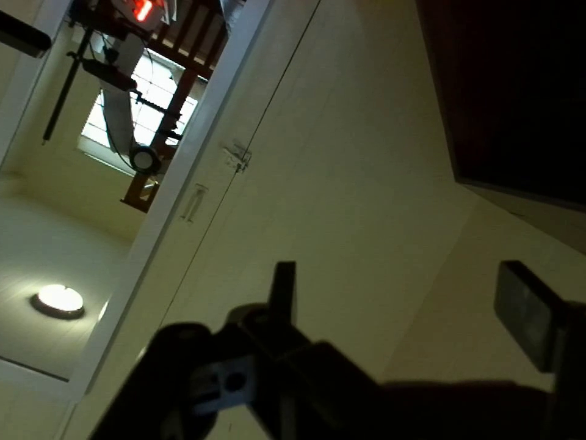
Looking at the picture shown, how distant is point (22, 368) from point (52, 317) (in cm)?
20.2

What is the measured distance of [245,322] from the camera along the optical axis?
11.8cm

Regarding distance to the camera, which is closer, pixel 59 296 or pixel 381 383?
pixel 381 383

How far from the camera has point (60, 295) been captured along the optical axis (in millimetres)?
1270

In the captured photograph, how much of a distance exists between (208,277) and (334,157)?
40.4cm

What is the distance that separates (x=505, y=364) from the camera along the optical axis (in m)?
0.77

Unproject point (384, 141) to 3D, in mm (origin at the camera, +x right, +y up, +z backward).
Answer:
(210, 180, -1016)

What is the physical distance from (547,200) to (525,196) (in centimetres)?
3.3

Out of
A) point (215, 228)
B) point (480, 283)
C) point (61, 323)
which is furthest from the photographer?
point (61, 323)

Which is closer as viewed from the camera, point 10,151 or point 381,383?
point 10,151

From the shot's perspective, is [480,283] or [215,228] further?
[215,228]

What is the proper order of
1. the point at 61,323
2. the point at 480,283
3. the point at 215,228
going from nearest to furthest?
the point at 480,283 < the point at 215,228 < the point at 61,323

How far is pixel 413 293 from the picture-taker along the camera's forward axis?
1.09 metres

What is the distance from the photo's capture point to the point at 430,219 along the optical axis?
3.456ft

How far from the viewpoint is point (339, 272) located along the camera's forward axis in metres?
1.08

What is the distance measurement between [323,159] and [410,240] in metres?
0.29

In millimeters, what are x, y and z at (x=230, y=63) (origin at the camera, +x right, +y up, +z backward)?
(-130, 328, -952)

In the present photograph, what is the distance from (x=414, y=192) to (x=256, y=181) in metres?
0.37

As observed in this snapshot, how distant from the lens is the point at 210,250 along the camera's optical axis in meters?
1.05

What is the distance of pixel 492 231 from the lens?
946 millimetres

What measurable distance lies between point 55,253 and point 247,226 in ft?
2.21

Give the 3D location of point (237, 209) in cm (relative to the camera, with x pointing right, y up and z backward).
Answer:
(-12.6, 2.5, -103.8)

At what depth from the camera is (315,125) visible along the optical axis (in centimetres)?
100.9
